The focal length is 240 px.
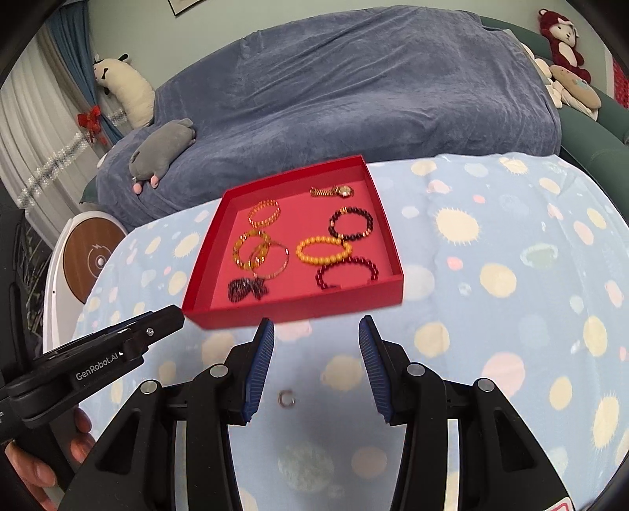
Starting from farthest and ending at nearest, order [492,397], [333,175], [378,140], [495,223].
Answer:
[378,140]
[333,175]
[495,223]
[492,397]

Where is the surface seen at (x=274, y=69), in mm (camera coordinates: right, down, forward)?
(-202, -944, 889)

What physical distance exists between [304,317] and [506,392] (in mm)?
215

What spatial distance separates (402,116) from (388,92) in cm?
24.2

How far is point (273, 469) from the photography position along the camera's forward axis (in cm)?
16.0

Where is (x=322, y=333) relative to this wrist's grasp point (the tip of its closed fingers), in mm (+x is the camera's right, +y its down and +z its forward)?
(6, 33, 108)

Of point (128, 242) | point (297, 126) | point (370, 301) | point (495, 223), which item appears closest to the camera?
point (370, 301)

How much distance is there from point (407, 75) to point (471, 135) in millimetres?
424

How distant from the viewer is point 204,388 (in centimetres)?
6.6

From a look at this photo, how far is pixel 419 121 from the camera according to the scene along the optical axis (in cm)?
66.1

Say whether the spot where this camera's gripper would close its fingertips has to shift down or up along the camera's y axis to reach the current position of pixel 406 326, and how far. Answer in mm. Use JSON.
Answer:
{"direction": "down", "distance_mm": 23}

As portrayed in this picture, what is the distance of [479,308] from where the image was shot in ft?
0.660

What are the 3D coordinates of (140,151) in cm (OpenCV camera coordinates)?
(-83.7, -54.0, 84.6)

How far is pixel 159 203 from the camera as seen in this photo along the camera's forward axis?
922 mm

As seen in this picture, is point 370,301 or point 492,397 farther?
point 370,301

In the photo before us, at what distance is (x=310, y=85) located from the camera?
894 mm

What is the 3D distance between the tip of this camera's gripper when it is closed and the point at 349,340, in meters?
0.107

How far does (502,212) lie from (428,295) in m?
0.182

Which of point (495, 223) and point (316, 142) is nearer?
point (495, 223)

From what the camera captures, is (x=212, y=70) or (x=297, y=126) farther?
(x=212, y=70)

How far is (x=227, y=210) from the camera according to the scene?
0.387m

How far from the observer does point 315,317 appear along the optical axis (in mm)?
245

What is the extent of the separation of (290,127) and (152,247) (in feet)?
2.039

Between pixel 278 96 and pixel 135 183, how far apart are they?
0.815m

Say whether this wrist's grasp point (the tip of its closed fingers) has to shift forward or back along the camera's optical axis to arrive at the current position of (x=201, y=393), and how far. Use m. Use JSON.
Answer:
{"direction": "back", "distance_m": 0.065}

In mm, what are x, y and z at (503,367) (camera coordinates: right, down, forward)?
(170, 94, 158)

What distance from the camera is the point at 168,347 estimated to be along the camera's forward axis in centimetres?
27.5
